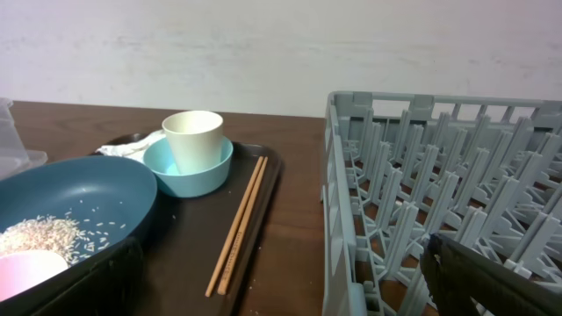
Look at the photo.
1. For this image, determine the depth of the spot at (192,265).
0.285 metres
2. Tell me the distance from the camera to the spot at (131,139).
0.490 metres
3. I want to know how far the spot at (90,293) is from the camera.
0.068 metres
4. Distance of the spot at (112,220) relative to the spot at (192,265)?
0.122 metres
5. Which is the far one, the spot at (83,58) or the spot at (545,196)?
the spot at (83,58)
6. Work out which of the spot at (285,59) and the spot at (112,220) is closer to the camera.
the spot at (112,220)
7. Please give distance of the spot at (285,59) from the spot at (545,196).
0.457 metres
